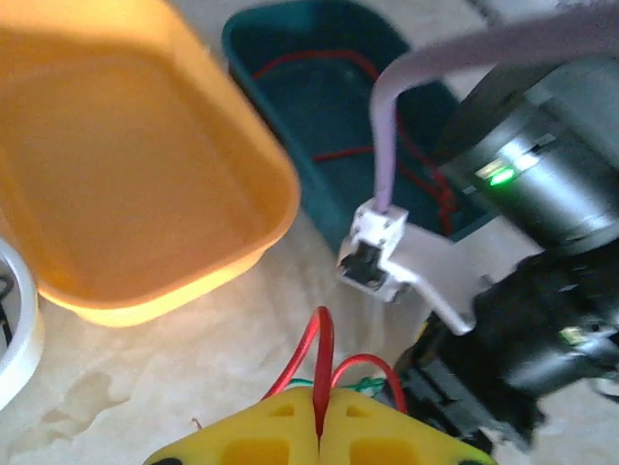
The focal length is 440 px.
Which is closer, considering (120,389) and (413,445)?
(413,445)

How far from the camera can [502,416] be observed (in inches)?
7.25

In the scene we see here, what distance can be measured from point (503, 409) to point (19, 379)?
234 millimetres

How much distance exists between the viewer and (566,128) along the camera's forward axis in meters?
0.139

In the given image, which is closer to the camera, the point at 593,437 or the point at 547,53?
the point at 547,53

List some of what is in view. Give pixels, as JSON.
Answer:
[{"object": "red cable", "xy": [322, 343]}]

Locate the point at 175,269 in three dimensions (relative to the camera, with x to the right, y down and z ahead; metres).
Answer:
(-0.091, 0.025, 0.301)

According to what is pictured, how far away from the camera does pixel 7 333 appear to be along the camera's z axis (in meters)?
0.251

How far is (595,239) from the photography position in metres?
0.155

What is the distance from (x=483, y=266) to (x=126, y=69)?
34.3 centimetres

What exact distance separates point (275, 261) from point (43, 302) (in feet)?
0.496

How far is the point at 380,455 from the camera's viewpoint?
72 mm

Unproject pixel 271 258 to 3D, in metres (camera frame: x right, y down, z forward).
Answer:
(-0.028, 0.019, 0.328)

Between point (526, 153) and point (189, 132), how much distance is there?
27.7 cm

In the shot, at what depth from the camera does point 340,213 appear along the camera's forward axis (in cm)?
28.9

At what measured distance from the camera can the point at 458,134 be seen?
16.7cm

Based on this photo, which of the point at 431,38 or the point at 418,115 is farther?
the point at 431,38

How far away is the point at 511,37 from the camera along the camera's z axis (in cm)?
8.1
